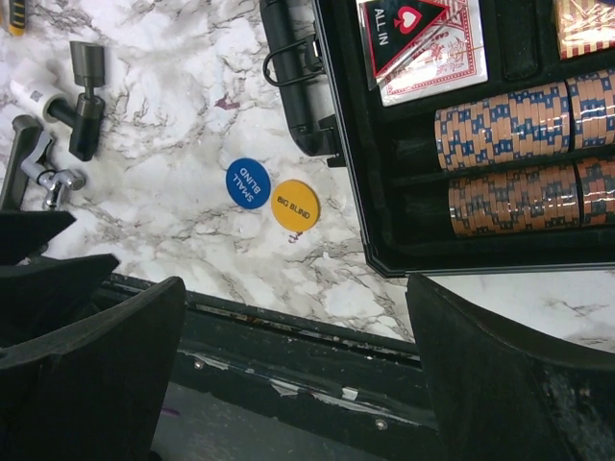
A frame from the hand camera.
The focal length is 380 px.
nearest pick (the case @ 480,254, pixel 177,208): case @ 480,254
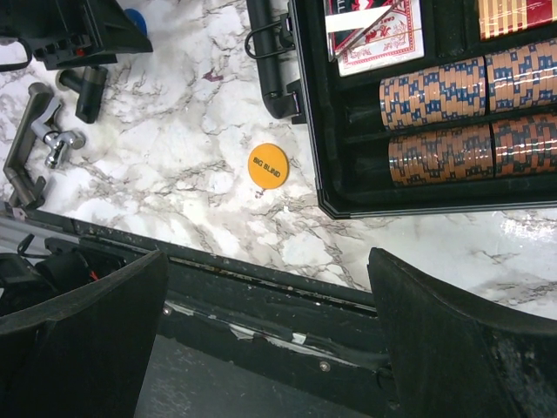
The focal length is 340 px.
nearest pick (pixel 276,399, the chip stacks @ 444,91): chip stacks @ 444,91
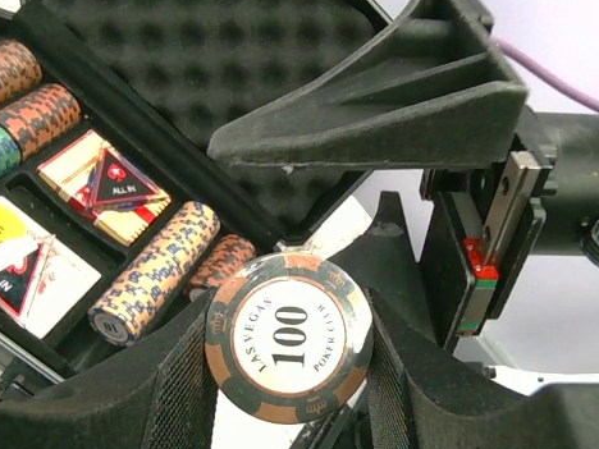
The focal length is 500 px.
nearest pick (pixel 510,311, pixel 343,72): pixel 343,72
